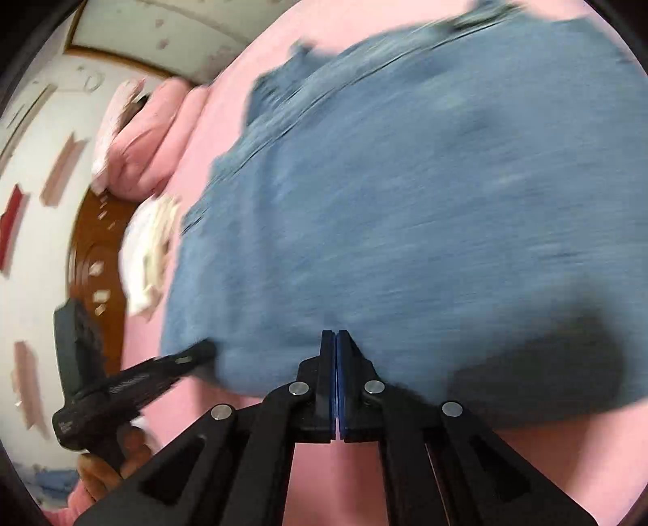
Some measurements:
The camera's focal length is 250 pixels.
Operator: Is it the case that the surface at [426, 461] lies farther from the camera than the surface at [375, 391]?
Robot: No
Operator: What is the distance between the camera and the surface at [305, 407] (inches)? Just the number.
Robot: 2.9
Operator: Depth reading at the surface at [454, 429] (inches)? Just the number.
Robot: 2.2
